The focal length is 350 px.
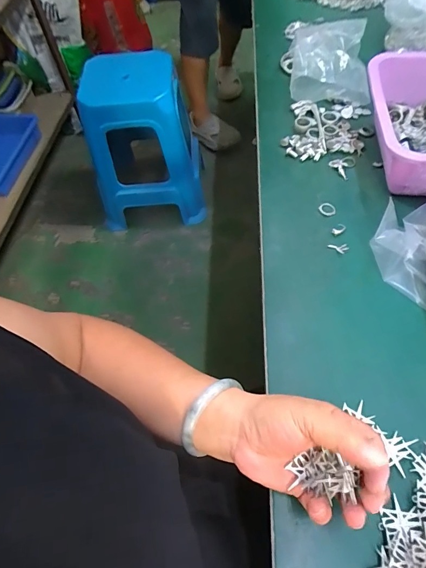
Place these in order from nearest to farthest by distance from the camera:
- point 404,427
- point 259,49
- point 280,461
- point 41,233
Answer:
1. point 280,461
2. point 404,427
3. point 259,49
4. point 41,233

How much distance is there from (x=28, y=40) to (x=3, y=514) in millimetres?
1616

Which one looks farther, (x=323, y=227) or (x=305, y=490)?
(x=323, y=227)

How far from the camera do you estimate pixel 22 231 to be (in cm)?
141.2

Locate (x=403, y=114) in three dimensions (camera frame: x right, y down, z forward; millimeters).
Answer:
(270, -239, 493)

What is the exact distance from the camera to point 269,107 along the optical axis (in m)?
0.570

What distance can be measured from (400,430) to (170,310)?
0.988 meters

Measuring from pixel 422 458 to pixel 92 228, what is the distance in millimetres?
1365

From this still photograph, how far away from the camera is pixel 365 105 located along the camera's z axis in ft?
1.796

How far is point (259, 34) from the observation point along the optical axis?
2.316 ft

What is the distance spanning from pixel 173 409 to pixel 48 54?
5.229ft

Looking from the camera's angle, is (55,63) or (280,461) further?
(55,63)

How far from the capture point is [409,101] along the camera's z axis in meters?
0.512

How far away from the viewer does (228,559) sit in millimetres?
281

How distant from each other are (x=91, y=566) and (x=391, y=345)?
305 millimetres

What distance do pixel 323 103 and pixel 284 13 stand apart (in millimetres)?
332

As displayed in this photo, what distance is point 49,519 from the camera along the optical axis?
154 mm

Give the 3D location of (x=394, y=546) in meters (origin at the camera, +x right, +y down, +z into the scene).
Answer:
(0.136, 0.197, 0.243)

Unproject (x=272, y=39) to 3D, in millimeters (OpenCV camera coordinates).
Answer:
(113, -459, 676)

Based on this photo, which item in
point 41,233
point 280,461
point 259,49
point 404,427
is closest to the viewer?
point 280,461

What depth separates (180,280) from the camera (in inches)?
49.22

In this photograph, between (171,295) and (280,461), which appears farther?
(171,295)

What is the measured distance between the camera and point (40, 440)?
0.590 feet
